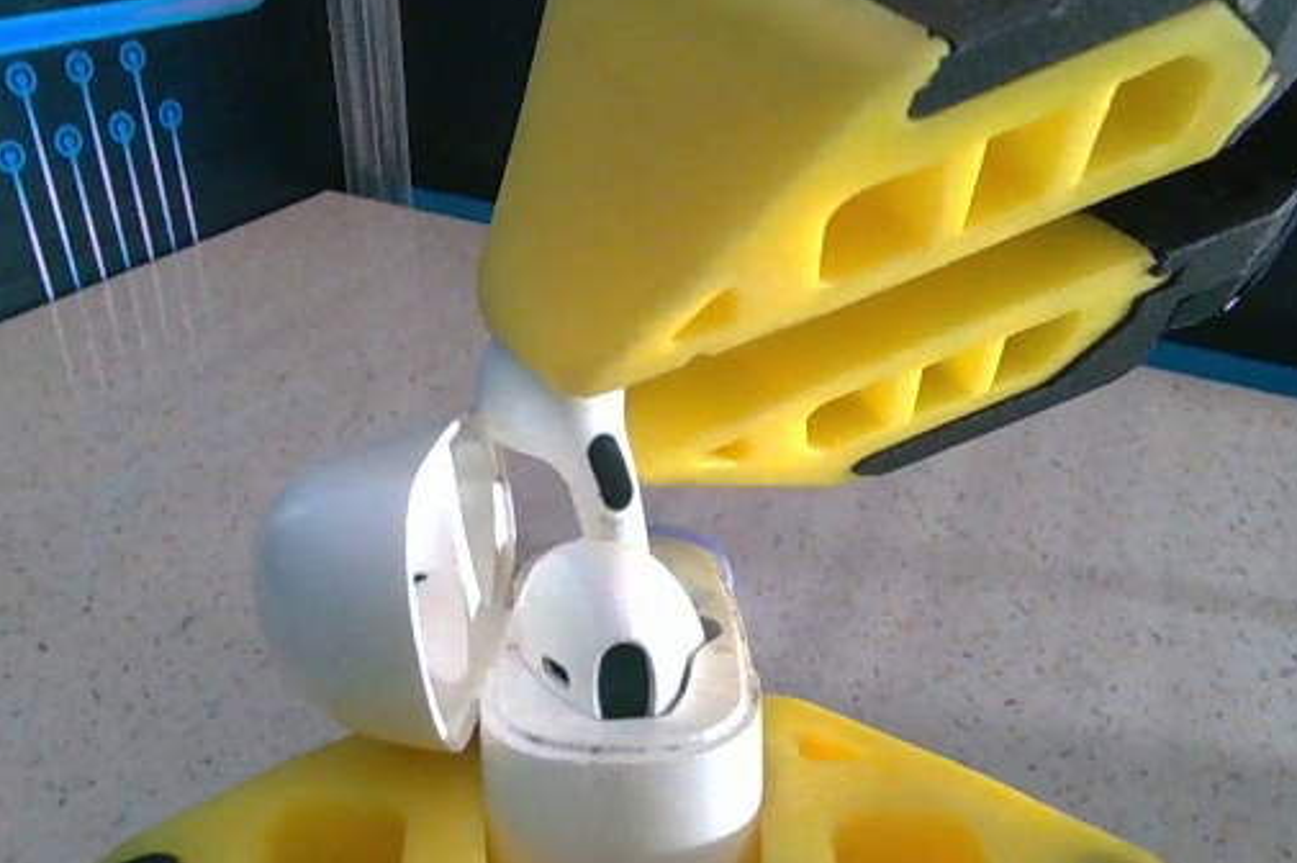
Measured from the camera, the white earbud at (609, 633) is 67mm away.
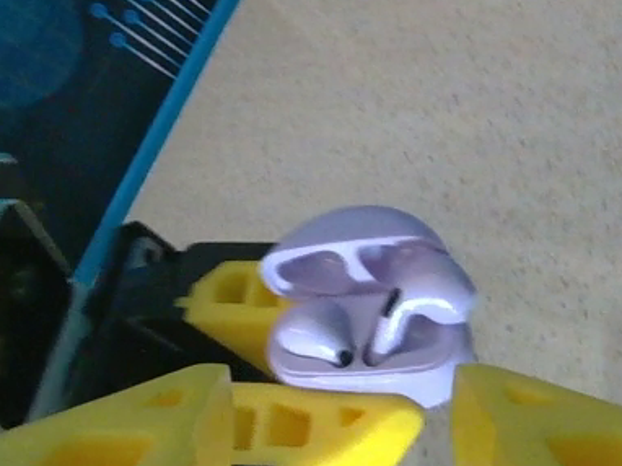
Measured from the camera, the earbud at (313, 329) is 147mm away.
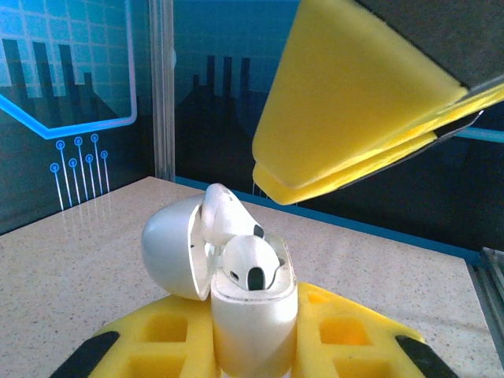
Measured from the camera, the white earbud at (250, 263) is 67mm away.
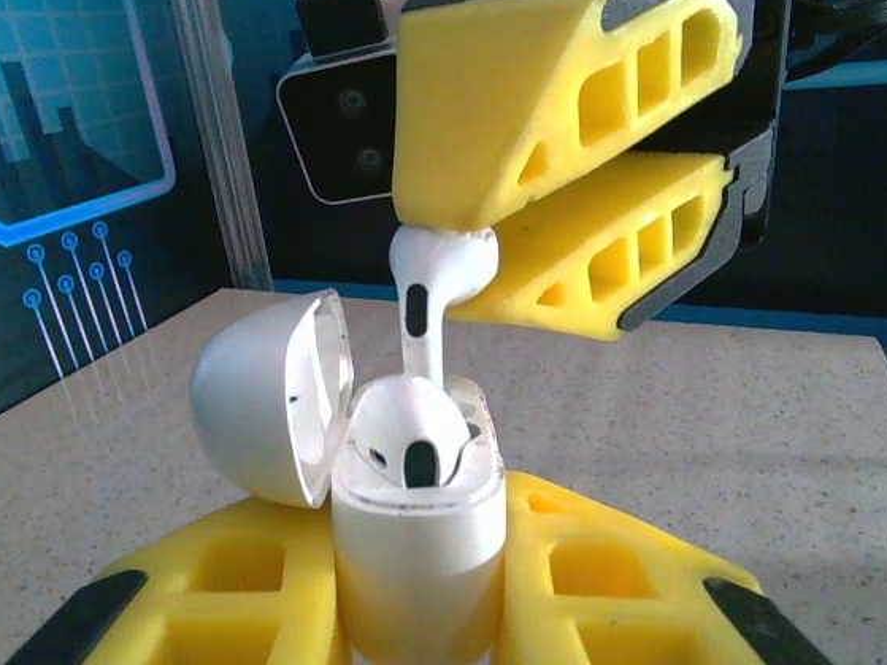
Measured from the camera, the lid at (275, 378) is 65mm away.
